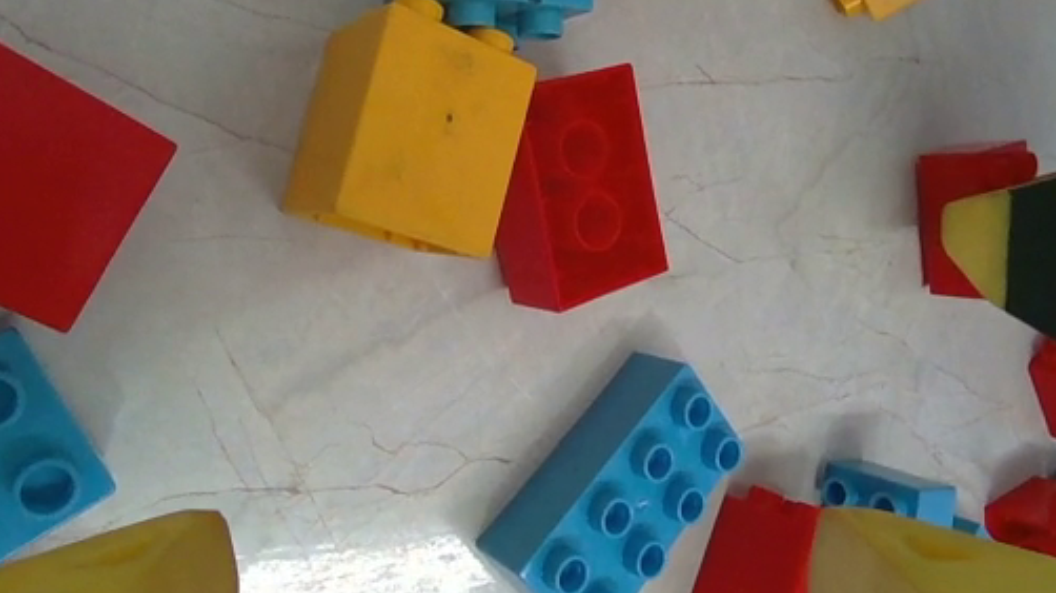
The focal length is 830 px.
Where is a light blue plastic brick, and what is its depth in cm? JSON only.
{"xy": [590, 533], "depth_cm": 18.5}
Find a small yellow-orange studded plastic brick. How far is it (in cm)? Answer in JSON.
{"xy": [415, 114], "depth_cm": 14.5}
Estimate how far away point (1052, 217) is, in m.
0.223
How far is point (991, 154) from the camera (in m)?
0.255
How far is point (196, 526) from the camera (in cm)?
8.4
